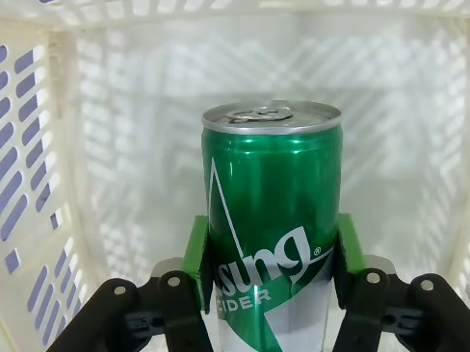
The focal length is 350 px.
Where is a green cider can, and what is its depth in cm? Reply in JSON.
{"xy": [273, 151], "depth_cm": 10.7}
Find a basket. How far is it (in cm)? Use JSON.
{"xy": [101, 19], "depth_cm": 14.7}
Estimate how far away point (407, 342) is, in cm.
8.8
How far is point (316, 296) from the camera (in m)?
0.122
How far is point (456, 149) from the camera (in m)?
0.174
